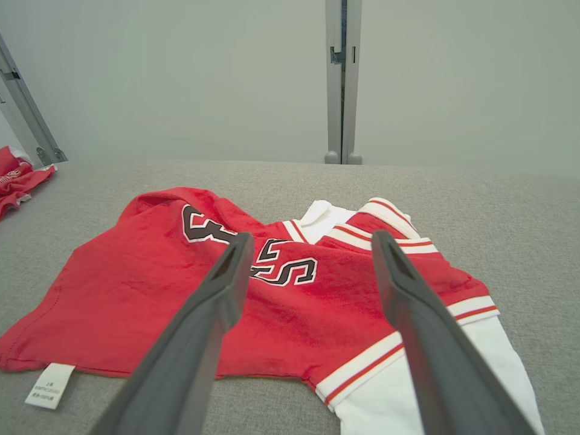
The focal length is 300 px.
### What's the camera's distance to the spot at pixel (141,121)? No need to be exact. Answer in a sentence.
The depth of the spot at pixel (141,121) is 93 cm.

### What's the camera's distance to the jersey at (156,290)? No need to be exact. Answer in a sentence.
The depth of the jersey at (156,290) is 29 cm.

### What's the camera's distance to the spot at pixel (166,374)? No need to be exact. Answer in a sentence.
The depth of the spot at pixel (166,374) is 6 cm.

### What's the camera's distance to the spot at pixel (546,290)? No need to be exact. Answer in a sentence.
The depth of the spot at pixel (546,290) is 26 cm.

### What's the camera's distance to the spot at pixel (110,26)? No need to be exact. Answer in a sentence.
The depth of the spot at pixel (110,26) is 78 cm.

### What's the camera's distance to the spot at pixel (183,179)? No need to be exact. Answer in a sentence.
The depth of the spot at pixel (183,179) is 48 cm.

